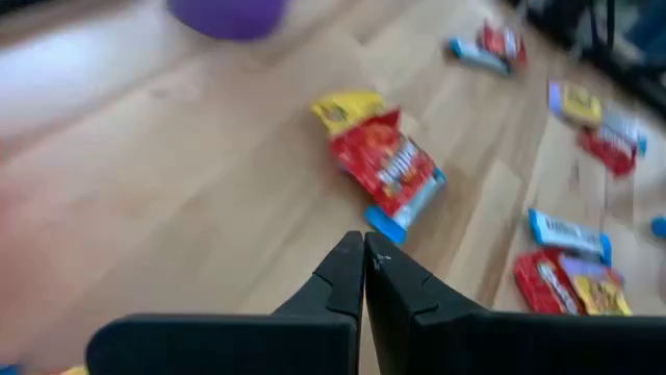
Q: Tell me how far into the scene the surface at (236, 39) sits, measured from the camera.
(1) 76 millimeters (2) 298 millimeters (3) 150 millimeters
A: 2
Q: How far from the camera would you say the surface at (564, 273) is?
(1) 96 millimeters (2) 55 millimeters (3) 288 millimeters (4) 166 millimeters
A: 3
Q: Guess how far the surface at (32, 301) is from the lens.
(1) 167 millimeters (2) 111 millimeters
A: 1
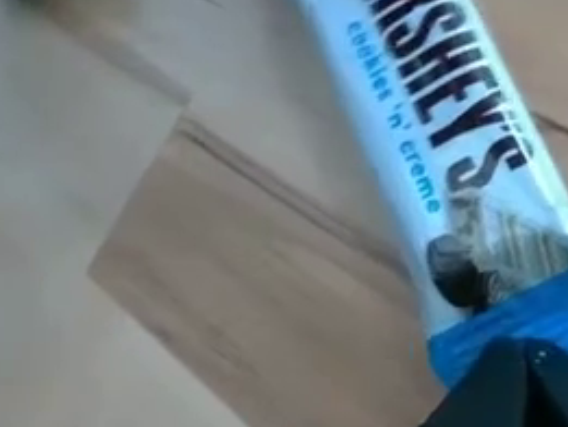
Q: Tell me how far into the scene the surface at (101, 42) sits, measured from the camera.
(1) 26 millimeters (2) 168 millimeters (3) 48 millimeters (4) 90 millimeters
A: 2
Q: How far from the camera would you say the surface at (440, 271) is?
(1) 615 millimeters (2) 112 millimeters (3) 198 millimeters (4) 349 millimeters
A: 2
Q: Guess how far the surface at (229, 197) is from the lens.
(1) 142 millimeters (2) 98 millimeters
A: 1
